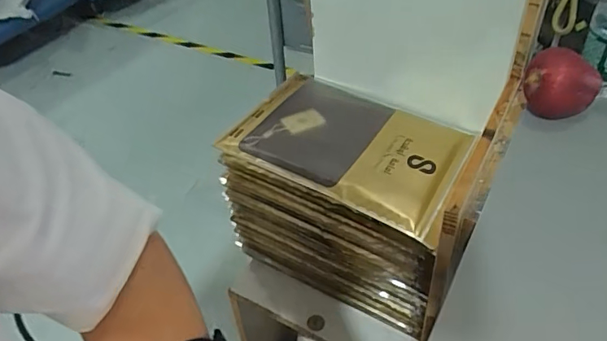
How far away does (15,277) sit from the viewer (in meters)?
0.27

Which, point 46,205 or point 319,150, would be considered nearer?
point 46,205

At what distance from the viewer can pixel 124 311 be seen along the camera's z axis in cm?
32.4

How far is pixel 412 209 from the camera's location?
0.65 meters

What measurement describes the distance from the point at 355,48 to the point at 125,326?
0.81 meters

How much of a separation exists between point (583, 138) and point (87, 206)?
1.631 feet

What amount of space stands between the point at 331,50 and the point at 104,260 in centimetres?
83.7

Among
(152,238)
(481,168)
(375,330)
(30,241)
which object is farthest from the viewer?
(375,330)

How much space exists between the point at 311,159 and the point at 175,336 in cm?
40.6

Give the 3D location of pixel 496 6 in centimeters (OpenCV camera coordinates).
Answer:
(34.7, -29.3, 83.0)

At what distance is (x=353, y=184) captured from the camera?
672mm

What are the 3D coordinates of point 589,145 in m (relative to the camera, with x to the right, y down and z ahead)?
(0.318, -0.028, 0.511)

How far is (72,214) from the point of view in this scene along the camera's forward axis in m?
0.29

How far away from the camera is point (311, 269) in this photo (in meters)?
0.81

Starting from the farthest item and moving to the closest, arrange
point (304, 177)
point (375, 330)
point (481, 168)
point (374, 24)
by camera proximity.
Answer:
point (374, 24)
point (375, 330)
point (304, 177)
point (481, 168)

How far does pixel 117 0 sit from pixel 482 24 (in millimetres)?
2148

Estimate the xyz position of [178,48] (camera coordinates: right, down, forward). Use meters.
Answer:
(-0.492, -0.490, 1.981)

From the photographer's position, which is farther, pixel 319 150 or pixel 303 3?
pixel 303 3

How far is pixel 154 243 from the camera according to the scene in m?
0.38

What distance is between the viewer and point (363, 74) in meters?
1.13

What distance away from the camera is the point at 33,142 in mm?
278

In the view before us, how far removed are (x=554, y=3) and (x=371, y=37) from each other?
368 millimetres

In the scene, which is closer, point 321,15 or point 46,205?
point 46,205
